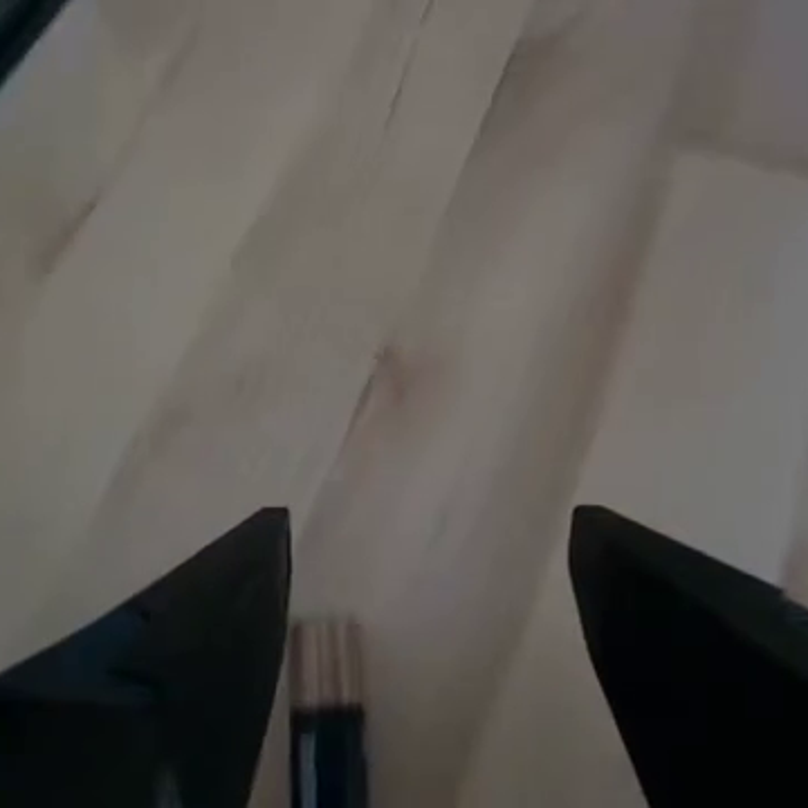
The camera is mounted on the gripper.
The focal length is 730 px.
The left/right displacement of the battery seen at [328, 714] relative to the tool tip is 0.6 in left.
